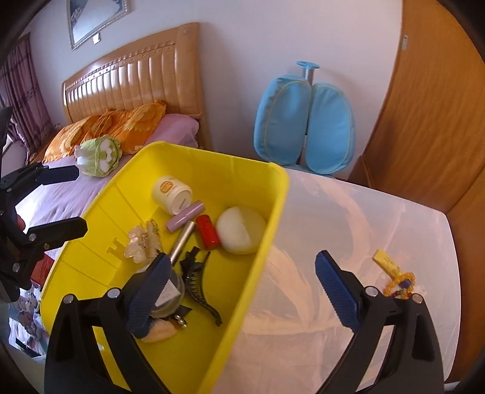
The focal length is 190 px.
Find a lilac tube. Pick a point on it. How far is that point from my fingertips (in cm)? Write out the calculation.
Where the fingertips would meet: at (246, 252), depth ≈ 12.9 cm
Lilac tube: at (196, 208), depth ≈ 30.7 cm
Forward = object depth - fingertip depth = 30.7 - 12.9 = 17.8 cm
Right of the fingertips ≈ -8.3 cm
Down from the fingertips ≈ -2.4 cm
Distance = sqrt(forward^2 + right^2 + down^2) = sqrt(17.8^2 + (-8.3)^2 + (-2.4)^2) = 19.8 cm
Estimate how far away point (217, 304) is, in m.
0.23
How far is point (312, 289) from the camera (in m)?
0.24
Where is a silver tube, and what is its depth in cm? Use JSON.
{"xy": [189, 227], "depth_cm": 28.5}
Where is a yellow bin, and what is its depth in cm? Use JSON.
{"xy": [228, 186], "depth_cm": 28.6}
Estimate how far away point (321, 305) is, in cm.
22.5
